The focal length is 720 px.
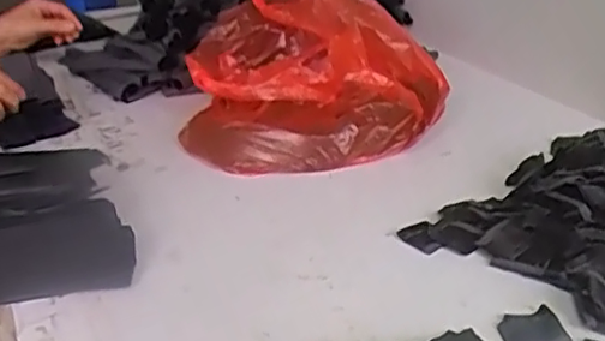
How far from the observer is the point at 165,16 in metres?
1.243

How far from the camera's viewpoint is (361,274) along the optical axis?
710 millimetres

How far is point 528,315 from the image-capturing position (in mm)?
634

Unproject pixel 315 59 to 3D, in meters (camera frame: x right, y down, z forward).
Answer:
(0.020, -0.176, 1.139)

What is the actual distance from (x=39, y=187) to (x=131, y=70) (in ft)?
1.614

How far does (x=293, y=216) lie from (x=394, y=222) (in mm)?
116

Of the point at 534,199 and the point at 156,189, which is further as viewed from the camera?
the point at 156,189

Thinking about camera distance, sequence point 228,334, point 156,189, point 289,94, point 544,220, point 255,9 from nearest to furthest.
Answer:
1. point 228,334
2. point 544,220
3. point 156,189
4. point 289,94
5. point 255,9

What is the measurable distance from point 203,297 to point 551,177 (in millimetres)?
386

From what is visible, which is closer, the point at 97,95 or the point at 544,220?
the point at 544,220

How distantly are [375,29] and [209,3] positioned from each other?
1.203 ft

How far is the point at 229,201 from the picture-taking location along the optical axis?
85.7 centimetres

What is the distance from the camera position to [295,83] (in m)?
0.987

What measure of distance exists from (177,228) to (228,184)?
126 mm

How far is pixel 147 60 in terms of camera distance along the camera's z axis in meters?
1.248

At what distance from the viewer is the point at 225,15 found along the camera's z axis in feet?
3.748

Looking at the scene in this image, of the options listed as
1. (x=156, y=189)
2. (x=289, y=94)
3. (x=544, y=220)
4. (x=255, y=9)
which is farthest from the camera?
(x=255, y=9)

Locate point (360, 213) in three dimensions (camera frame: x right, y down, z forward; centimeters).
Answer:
(6.6, 4.8, 80.6)

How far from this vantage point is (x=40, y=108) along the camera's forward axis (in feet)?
3.421

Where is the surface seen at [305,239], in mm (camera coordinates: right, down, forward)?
(3, 73, 763)

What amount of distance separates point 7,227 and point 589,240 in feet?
1.919

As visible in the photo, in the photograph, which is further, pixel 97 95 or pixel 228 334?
pixel 97 95

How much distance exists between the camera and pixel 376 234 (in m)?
0.763
